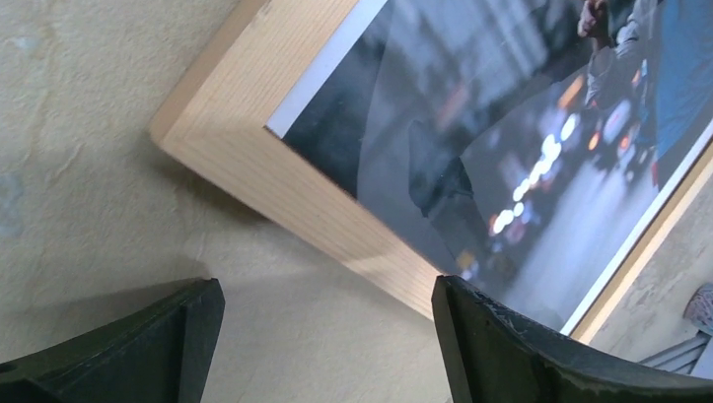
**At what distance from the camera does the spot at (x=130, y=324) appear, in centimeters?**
~9.5 centimeters

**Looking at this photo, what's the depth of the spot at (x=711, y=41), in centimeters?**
~27.0 centimeters

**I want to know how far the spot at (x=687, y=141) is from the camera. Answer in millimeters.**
~306 millimeters

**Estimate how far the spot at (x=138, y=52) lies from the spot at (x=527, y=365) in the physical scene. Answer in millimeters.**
~119 millimeters

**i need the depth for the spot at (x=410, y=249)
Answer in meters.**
~0.173 meters

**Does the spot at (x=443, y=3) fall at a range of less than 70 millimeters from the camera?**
no

